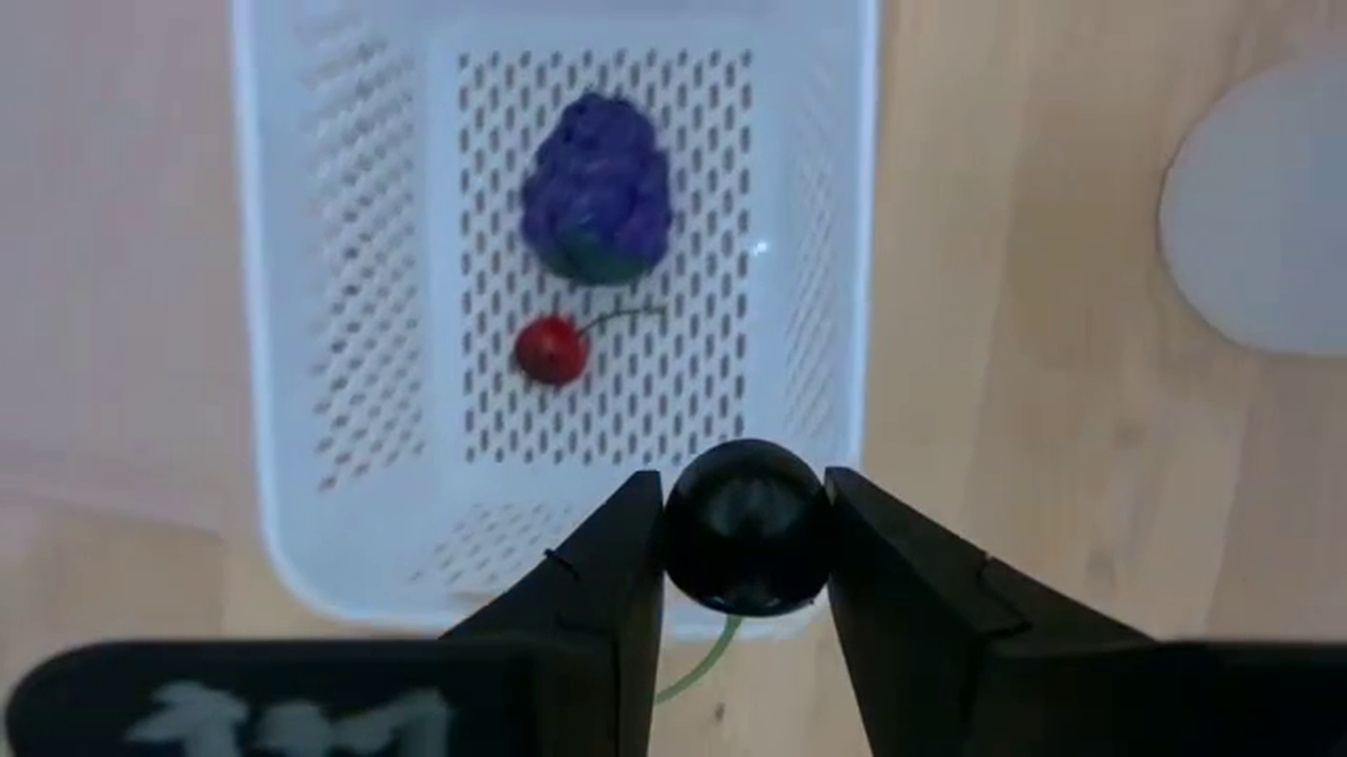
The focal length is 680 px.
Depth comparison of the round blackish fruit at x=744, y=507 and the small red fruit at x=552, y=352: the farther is the small red fruit.
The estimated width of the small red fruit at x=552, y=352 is 2.4 cm.
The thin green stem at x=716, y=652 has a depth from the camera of 24.1 cm.
